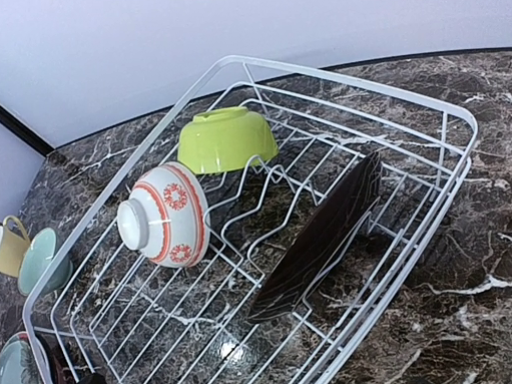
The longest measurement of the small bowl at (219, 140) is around 9.6 cm.
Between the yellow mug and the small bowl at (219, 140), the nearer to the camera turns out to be the small bowl.
